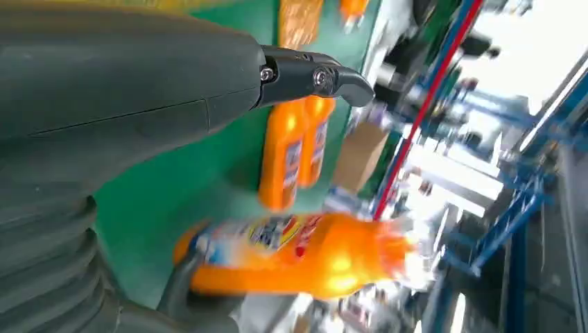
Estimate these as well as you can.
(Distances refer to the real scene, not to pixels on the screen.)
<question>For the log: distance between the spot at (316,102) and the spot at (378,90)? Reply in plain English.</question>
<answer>0.511 meters or so.</answer>
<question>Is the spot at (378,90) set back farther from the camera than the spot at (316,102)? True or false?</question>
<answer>true</answer>
